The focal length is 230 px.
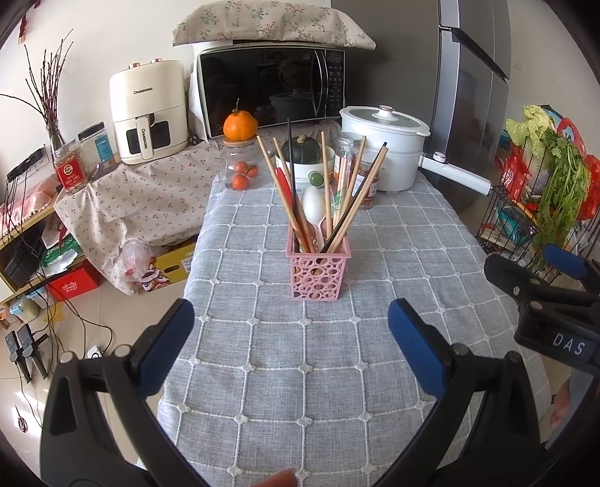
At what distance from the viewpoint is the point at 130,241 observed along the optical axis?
0.54 metres

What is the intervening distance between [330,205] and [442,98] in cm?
57.8

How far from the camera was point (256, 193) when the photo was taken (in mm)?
540

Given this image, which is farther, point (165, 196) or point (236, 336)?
point (165, 196)

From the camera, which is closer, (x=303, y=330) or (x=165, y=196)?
(x=303, y=330)

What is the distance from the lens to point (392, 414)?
20.0 cm

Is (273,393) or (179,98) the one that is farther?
(179,98)

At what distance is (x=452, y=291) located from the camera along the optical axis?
0.33 metres

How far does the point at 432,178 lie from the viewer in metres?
0.66

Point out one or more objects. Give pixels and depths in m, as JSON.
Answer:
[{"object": "pink holder", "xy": [320, 269], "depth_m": 0.287}]

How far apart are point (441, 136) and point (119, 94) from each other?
939 mm

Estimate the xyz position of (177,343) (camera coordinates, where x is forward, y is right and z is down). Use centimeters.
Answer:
(8.3, -5.2, 4.4)

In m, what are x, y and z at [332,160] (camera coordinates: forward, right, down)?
(0.504, 0.076, -0.191)

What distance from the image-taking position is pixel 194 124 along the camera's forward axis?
57.2 cm

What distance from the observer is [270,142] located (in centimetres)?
66.5

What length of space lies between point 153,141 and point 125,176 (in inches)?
5.09

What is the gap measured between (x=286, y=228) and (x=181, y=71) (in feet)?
1.80

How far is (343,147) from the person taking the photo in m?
0.45
